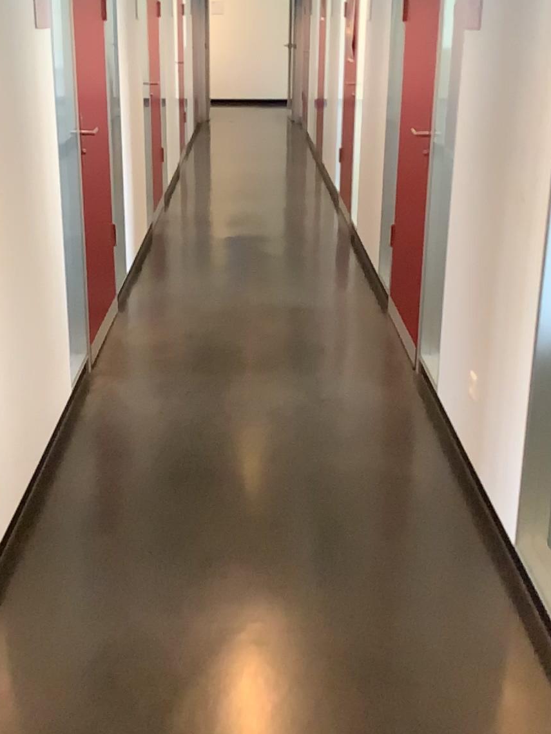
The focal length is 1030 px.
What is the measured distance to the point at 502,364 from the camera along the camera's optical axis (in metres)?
3.21

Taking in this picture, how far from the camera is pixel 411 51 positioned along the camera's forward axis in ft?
15.5

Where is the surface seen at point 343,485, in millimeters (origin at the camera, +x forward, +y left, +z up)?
(3536, -233, -408)

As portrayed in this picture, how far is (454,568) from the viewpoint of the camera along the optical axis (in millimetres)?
3020

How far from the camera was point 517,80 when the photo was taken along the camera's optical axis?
307 cm

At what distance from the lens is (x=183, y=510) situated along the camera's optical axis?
11.1 ft

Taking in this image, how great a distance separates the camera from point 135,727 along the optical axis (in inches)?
92.1

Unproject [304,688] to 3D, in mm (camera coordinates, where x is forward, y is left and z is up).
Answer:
(2486, -70, -776)

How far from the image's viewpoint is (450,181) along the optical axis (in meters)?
3.89

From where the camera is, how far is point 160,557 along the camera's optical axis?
10.1 feet

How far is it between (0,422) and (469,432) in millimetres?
1607

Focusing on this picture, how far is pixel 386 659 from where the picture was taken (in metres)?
2.60

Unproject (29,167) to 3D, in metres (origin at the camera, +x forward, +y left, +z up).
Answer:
(3.34, 0.81, 0.66)
